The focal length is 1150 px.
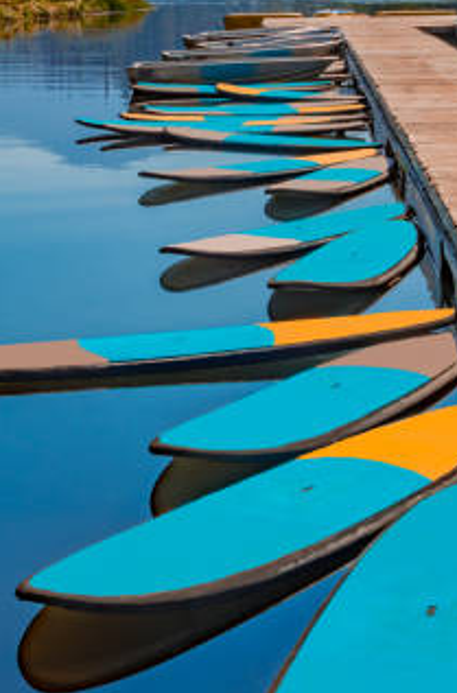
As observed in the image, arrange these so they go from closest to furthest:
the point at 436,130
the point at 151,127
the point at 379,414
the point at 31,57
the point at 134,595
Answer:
the point at 134,595 → the point at 379,414 → the point at 436,130 → the point at 151,127 → the point at 31,57

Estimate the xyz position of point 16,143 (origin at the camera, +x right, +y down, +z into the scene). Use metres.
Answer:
(-3.23, -3.09, 17.36)

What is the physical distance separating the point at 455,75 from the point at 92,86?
29.1 feet

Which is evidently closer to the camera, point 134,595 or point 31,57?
point 134,595

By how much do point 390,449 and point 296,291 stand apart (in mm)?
4033

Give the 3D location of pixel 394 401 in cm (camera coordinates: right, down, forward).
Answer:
(83, 27, 578)

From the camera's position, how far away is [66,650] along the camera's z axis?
4475 millimetres

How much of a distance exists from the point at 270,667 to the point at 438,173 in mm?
5748

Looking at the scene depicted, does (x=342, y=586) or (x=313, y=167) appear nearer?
(x=342, y=586)

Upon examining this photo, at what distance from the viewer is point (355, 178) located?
12.3 metres

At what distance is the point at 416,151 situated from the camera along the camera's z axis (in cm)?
1062

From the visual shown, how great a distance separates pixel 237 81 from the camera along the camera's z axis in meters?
22.2

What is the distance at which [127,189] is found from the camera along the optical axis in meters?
14.1

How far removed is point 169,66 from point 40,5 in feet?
92.2

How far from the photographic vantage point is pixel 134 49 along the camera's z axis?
32206 mm

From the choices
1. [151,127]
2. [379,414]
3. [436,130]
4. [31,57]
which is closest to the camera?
[379,414]

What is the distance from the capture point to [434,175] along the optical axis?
9281 millimetres

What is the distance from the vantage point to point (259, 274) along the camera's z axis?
33.1 ft

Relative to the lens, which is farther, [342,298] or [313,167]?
[313,167]

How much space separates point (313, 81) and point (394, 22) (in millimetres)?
10590

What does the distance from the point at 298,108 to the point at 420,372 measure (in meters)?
11.7

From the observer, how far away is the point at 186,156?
1620 centimetres

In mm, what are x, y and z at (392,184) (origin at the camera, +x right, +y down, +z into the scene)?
(2004, -1977, 13973)
